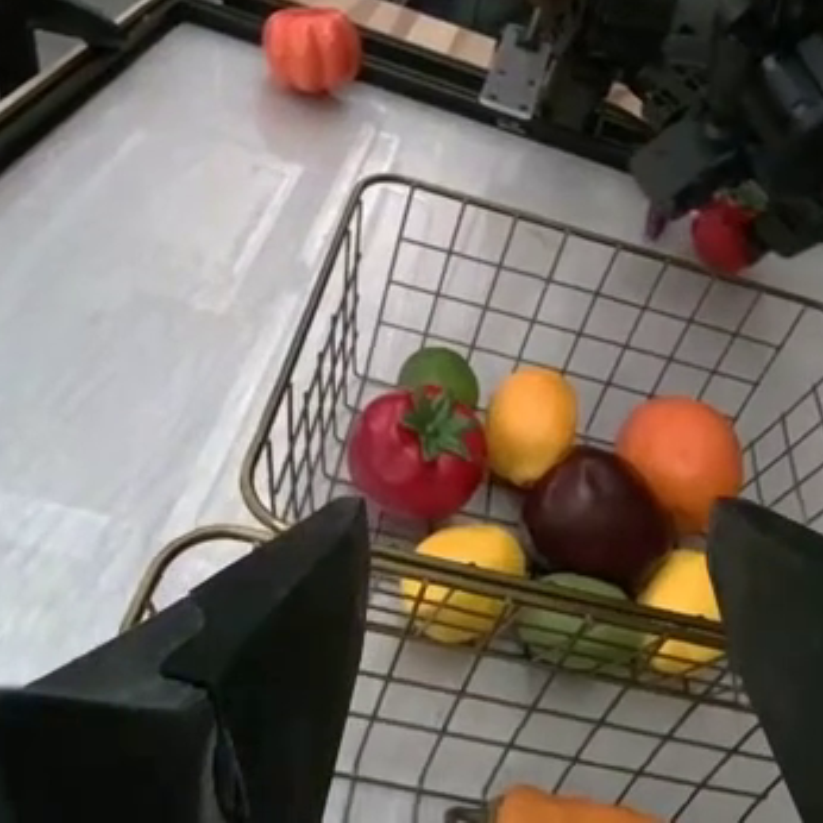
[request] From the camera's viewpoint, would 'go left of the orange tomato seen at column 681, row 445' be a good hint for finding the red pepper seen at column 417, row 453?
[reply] Yes.
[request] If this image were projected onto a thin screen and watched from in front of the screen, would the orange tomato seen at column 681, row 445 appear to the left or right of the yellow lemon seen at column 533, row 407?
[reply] Right.
